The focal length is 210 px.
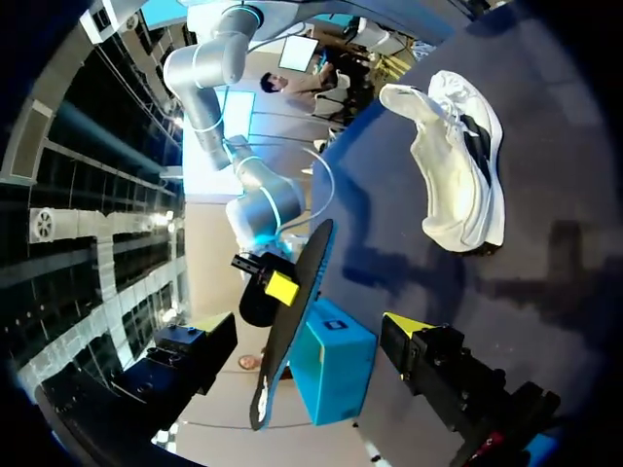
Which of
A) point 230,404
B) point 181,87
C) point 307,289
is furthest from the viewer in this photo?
point 230,404

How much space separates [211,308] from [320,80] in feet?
9.788

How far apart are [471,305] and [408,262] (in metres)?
0.169

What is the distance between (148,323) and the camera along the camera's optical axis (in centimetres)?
432.6

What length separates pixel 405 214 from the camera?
0.392 metres

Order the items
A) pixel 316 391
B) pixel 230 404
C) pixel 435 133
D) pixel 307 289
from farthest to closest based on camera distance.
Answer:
pixel 230 404, pixel 316 391, pixel 435 133, pixel 307 289

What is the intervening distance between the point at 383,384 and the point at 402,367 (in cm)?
44.7

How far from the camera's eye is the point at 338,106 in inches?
71.48

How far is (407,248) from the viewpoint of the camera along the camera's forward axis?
0.383 m

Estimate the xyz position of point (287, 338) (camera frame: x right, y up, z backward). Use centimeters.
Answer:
(-1.8, -8.2, -15.6)

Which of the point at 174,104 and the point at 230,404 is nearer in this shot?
the point at 230,404

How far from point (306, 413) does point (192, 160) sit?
9.187 ft

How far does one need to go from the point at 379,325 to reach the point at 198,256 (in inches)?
92.89

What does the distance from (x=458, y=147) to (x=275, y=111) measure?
6.723ft

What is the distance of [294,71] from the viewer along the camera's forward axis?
200.2 centimetres

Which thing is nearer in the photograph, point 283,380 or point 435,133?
point 435,133

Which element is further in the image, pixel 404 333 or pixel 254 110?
pixel 254 110

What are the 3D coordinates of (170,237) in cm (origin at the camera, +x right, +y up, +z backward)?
(-463.1, 2.0, -575.9)

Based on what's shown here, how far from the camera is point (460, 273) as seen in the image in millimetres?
251

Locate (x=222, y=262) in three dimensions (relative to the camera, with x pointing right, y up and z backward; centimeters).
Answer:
(-106.7, -29.1, -235.5)

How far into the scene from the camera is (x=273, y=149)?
198.8 cm

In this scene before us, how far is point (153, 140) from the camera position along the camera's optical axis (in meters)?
3.935

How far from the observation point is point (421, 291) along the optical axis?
33.2cm
